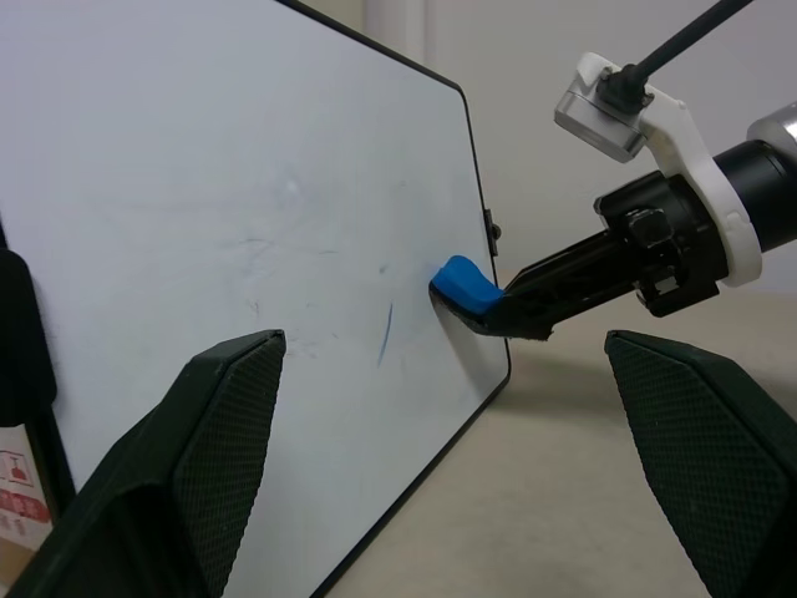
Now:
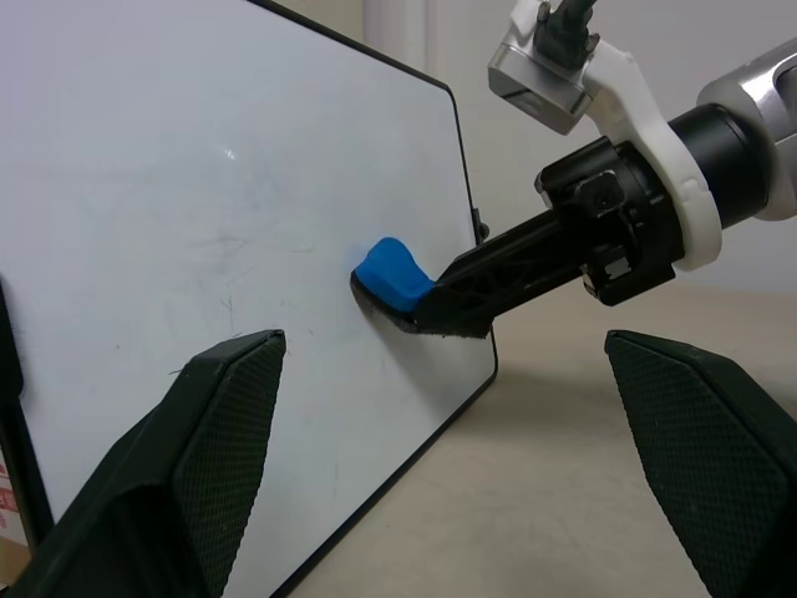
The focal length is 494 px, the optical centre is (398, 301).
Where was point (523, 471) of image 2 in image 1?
[550, 467]
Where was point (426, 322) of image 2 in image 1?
moved
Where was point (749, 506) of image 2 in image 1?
on the gripper
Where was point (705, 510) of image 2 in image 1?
on the gripper
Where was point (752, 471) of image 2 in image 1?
on the gripper
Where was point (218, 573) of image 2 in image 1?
on the gripper
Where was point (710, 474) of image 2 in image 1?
on the gripper
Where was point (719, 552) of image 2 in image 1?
on the gripper
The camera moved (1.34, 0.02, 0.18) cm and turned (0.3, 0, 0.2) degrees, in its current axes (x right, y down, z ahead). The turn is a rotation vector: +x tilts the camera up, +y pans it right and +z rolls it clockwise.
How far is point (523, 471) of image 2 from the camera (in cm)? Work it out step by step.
Match in image 1: (550, 467)
Lens distortion: small
With the camera's turn undone = (550, 467) rotated by (-0.3, 0, -0.2) degrees = (551, 469)
Parallax in x = 551 - 523 = 28 px
Pixels from centre = 551 - 398 = 153 px
Depth = (focal length · move right - pixels from centre · move ahead) / parallax = (494 · 1.34 - 153 · 0.18) / 28 = (661.96 - 27.54) / 28 = 634.42 / 28 = 22.7 cm
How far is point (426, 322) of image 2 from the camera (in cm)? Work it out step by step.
Match in image 1: it moved, so can't triangulate
Depth ≈ 20.7 cm
